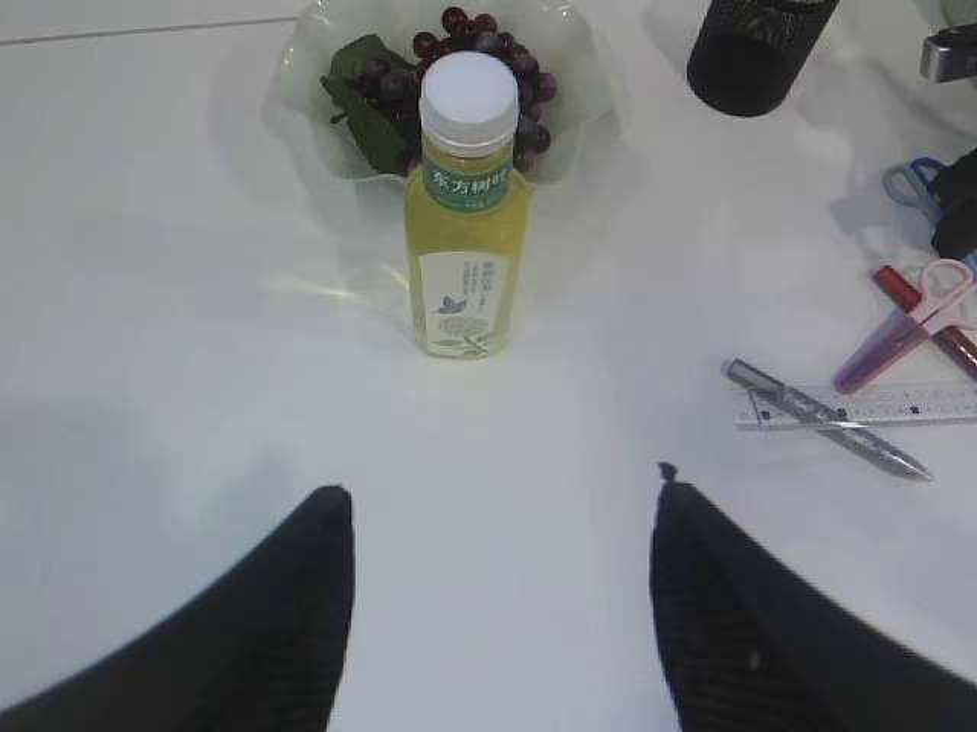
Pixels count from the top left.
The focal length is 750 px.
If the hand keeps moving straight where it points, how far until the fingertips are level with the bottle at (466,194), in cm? approximately 23.2 cm
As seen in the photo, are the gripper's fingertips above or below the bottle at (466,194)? below
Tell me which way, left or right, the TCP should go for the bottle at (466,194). left
